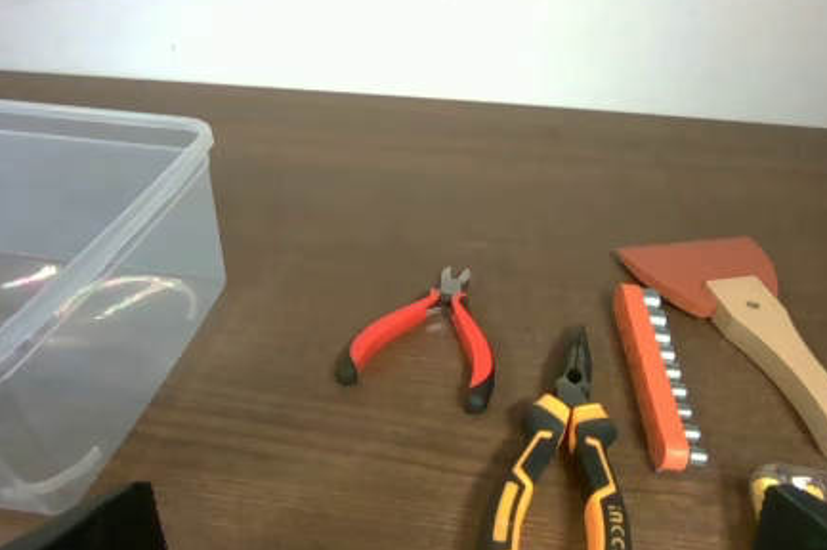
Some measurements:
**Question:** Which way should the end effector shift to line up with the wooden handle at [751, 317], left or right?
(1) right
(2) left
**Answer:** 1

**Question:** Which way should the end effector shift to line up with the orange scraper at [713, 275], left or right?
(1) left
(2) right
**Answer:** 2

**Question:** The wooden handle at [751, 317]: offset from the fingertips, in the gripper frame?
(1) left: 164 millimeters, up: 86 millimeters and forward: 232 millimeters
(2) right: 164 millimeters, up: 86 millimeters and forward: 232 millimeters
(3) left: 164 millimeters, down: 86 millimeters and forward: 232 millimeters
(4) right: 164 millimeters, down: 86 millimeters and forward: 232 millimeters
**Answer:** 4

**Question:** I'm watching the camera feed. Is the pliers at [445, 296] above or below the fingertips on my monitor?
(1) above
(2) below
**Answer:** 1

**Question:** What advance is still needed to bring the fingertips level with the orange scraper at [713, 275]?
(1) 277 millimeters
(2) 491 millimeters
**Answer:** 1

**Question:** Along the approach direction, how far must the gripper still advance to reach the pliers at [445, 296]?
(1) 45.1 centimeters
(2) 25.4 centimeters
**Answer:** 2

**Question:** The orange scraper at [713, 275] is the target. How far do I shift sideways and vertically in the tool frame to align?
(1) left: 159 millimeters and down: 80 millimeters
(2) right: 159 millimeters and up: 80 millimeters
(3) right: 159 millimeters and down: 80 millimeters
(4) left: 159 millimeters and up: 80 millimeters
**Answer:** 3

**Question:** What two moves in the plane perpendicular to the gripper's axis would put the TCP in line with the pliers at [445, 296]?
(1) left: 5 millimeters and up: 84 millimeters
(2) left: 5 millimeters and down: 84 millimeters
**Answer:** 2

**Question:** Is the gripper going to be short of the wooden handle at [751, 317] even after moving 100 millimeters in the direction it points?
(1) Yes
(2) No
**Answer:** 1

